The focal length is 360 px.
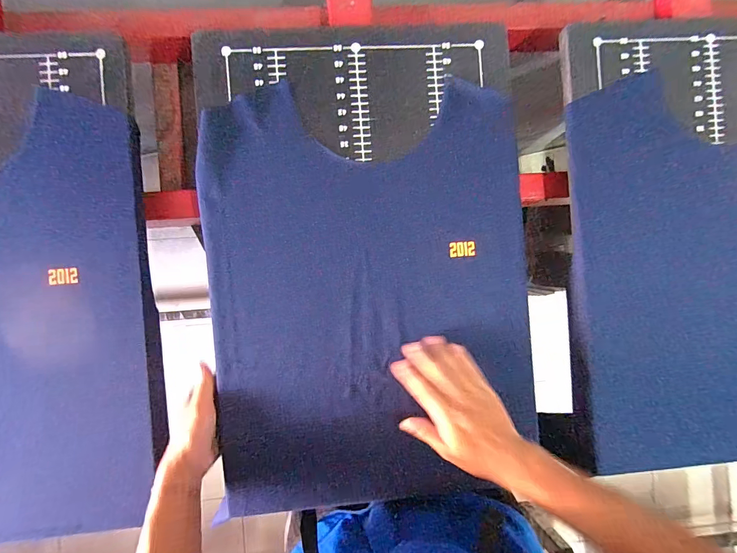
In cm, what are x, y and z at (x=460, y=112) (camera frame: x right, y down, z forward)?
(11.5, -20.8, 46.8)

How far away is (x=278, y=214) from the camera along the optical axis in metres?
0.457

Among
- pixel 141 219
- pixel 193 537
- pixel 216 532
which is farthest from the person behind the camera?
pixel 216 532

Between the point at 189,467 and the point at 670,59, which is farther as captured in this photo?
the point at 670,59

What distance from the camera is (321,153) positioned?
45.7 cm

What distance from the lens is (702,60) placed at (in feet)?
1.694

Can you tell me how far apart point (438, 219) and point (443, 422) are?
0.246m

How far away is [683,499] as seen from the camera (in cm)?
155.2

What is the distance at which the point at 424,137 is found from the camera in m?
0.467

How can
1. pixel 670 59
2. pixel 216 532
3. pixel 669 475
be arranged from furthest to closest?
pixel 669 475
pixel 216 532
pixel 670 59

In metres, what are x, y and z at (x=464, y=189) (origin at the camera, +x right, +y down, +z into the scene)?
(0.120, -0.110, 0.466)

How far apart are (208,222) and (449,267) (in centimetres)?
30.3

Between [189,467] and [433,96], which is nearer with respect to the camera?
[189,467]

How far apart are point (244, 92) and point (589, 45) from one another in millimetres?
455

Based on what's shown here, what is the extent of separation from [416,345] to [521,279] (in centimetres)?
16.1

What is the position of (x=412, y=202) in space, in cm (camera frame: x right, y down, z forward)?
(5.5, -9.4, 46.6)

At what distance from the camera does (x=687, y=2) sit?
0.534m

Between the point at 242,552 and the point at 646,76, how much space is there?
1.688 m

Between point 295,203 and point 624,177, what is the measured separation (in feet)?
1.420

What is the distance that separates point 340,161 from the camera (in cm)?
45.8

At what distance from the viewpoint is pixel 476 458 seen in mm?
409

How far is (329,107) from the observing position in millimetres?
456
